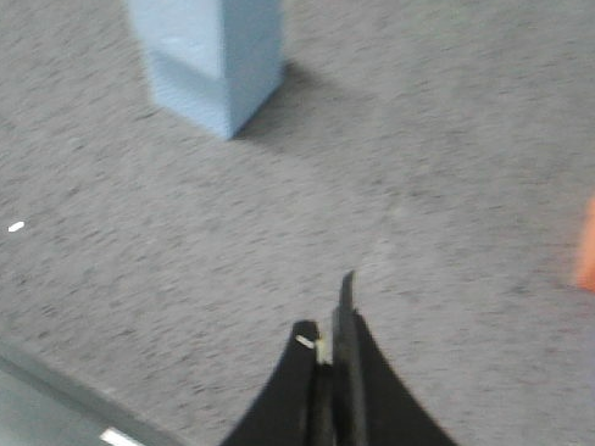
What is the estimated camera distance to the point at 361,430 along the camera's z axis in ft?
0.25

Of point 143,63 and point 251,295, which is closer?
point 251,295

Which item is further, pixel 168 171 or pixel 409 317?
pixel 168 171

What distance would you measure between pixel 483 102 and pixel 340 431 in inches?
13.91

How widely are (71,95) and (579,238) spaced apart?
326 mm

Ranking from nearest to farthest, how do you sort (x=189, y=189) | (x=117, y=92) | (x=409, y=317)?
(x=409, y=317), (x=189, y=189), (x=117, y=92)

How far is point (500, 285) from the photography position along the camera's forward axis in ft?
1.08

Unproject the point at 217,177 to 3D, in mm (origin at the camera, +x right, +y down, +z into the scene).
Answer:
(-48, -27, 361)

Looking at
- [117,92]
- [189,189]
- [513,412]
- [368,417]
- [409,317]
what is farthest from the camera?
[117,92]

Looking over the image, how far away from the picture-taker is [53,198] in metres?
0.35

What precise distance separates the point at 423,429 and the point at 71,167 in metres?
0.33

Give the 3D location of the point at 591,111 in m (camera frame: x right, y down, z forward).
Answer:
(0.203, -0.077, 0.407)

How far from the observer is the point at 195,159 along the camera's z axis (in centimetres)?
36.7

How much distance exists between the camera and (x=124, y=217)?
0.34 metres

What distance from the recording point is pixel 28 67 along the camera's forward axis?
0.40 m

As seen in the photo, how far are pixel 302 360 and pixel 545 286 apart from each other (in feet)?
0.89

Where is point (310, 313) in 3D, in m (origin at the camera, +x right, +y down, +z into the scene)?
(0.007, 0.047, 0.316)

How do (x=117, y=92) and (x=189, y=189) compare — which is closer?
(x=189, y=189)

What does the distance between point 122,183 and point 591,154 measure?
11.67 inches

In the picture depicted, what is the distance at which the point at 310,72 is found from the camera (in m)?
0.41

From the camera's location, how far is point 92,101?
0.39 m

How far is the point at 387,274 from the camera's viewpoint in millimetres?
330

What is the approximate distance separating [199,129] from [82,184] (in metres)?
0.08
